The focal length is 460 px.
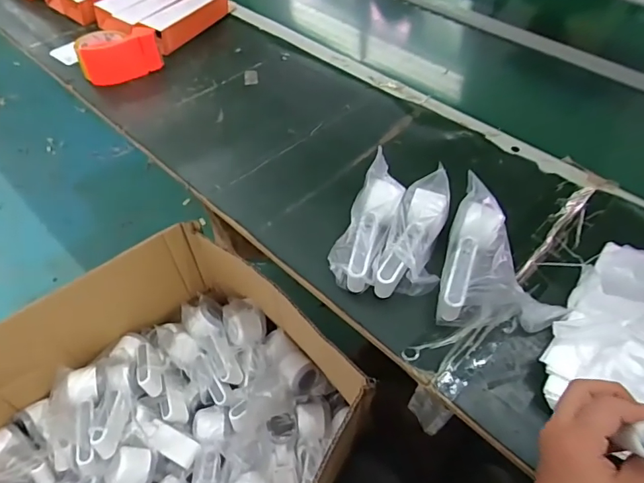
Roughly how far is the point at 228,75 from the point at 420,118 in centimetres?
38.7

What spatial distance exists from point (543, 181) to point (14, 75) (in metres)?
2.470

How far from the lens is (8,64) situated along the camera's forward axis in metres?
2.248

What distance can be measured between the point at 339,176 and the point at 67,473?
601 mm

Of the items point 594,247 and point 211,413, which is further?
point 211,413

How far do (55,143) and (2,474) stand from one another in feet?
5.130

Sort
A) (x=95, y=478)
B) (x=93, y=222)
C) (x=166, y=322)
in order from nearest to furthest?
(x=95, y=478)
(x=166, y=322)
(x=93, y=222)

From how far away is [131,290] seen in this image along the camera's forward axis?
2.612 feet

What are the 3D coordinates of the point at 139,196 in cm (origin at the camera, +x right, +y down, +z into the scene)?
(-69.2, -17.2, 173.4)

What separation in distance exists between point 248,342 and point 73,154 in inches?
57.90

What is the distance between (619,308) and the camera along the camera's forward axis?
481 millimetres

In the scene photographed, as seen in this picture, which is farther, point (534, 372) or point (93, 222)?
point (93, 222)

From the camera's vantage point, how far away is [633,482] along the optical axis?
30.8cm

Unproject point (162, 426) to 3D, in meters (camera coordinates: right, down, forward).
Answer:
(-0.256, 0.296, 0.731)

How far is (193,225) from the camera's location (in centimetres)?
80.3

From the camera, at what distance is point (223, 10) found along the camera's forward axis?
1.027 meters

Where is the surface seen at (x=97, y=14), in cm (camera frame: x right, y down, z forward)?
(-48.0, -48.5, 97.6)

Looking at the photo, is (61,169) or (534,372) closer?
(534,372)

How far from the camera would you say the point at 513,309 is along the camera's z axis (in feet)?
1.786

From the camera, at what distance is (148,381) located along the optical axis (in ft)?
2.440

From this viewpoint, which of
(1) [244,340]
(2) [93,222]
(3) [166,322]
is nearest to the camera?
(1) [244,340]

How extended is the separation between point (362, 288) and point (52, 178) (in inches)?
65.48

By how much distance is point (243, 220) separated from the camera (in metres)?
0.657
